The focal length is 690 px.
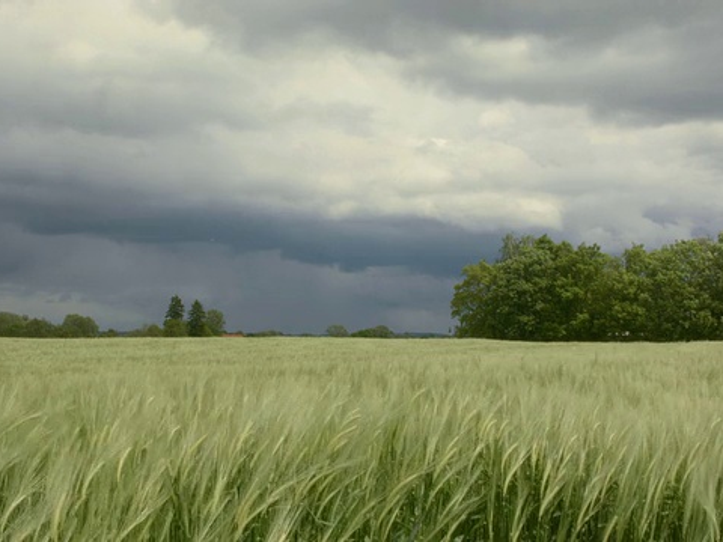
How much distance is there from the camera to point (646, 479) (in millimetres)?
1885

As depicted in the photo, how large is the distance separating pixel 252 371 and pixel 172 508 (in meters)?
5.11

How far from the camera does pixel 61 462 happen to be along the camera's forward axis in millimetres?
1528

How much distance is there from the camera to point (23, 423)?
2.23 meters

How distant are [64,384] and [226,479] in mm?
2632

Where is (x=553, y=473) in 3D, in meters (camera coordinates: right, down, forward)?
(0.54, 0.57, 1.91)

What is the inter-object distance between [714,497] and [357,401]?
131cm

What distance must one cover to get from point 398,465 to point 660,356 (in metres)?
10.6

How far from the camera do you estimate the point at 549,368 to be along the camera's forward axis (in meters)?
6.70

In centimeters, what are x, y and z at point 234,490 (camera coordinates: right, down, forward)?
(-30, 51, 160)

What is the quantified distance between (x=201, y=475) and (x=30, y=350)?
17.2 metres

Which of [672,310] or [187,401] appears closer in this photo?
[187,401]

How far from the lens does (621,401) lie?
139 inches

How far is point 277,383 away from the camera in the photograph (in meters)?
3.85

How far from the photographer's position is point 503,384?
4231mm

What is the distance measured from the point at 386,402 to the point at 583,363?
18.8 ft

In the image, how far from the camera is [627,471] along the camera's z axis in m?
1.87

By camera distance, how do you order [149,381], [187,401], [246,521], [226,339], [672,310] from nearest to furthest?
[246,521]
[187,401]
[149,381]
[226,339]
[672,310]

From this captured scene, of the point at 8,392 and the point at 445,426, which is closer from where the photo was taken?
the point at 445,426

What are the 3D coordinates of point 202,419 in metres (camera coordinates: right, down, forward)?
(-0.50, 0.47, 2.18)

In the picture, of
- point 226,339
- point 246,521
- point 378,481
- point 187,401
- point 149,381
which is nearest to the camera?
point 246,521

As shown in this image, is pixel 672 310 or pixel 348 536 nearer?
pixel 348 536

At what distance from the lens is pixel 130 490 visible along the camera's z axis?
1.47m
